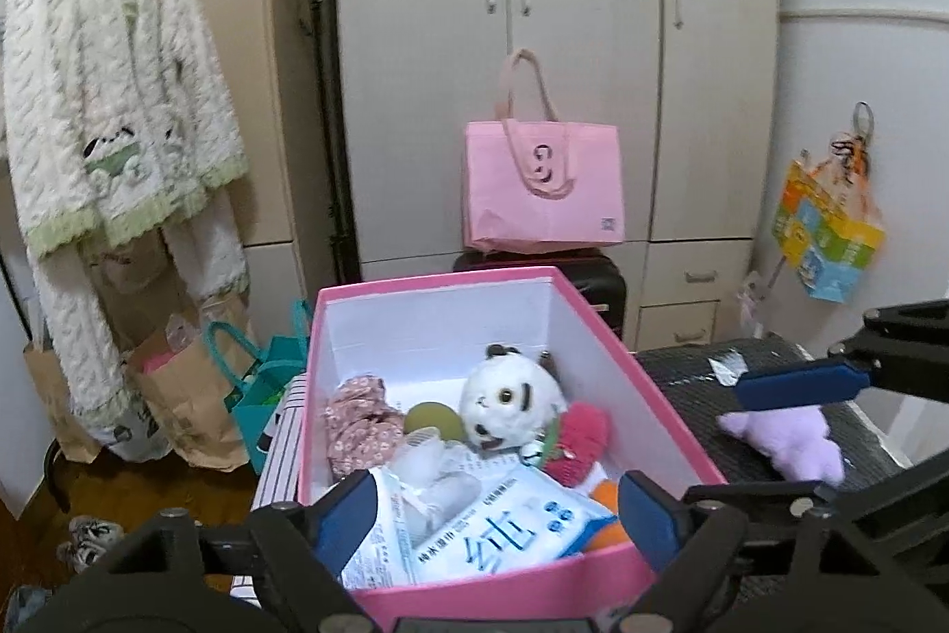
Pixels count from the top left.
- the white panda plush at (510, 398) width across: 6.8 cm.
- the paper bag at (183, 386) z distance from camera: 92.3 cm.
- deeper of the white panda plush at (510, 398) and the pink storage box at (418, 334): The pink storage box.
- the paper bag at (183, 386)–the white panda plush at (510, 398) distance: 85.5 cm.
